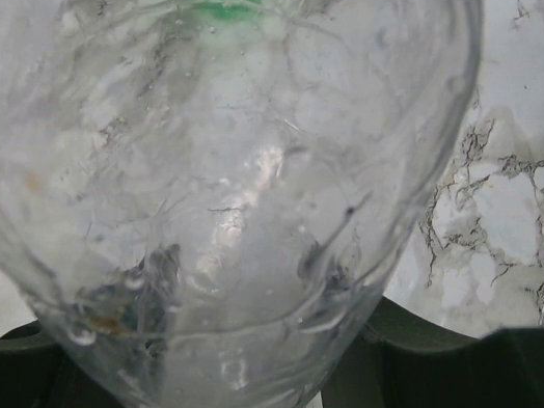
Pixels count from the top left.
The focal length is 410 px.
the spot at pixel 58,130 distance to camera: 224 mm.
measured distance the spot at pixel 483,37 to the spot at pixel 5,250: 336 mm.
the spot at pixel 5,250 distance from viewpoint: 197 mm.
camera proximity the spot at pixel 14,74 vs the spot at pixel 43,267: The spot at pixel 43,267.
